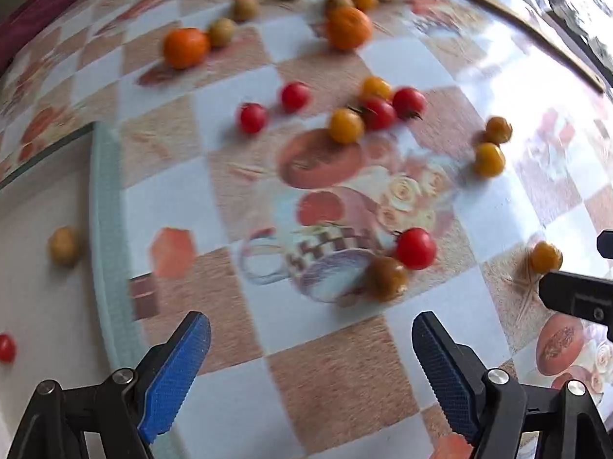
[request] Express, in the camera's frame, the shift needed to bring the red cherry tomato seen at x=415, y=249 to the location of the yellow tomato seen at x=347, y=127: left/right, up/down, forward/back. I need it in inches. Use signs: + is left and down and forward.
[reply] (1.2, -2.7, 0.9)
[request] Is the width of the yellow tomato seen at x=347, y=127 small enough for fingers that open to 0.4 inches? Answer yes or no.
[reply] No
